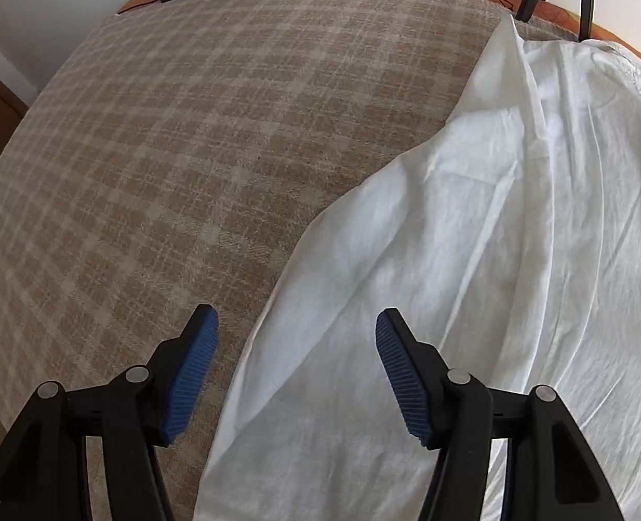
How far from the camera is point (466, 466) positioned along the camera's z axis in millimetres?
53

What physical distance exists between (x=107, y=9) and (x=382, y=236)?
794 mm

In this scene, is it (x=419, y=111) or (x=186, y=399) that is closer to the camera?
(x=186, y=399)

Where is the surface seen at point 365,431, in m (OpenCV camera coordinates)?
(0.022, 0.080, 0.133)

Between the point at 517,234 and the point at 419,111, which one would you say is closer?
the point at 517,234

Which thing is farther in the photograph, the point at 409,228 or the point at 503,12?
the point at 503,12

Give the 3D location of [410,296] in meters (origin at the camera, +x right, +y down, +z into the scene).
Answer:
(0.039, 0.016, 0.136)

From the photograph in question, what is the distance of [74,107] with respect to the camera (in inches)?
10.39

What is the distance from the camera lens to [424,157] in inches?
5.46

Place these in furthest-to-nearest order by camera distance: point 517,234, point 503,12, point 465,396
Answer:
1. point 503,12
2. point 517,234
3. point 465,396

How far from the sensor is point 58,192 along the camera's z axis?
219mm

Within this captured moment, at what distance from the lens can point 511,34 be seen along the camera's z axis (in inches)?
6.27

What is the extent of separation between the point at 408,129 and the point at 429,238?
0.262ft

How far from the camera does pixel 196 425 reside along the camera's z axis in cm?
14.6

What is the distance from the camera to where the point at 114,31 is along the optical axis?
1.049ft

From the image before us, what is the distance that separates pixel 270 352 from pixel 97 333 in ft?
0.411

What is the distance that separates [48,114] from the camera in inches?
11.14

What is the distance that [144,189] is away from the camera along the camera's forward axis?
196mm

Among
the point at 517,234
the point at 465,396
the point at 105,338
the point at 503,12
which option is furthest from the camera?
the point at 503,12

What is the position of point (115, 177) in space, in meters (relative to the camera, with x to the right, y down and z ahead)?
(-0.159, -0.062, 0.206)

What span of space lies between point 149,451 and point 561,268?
0.178m

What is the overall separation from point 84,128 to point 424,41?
1.091 feet

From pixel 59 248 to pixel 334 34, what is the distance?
28.9cm
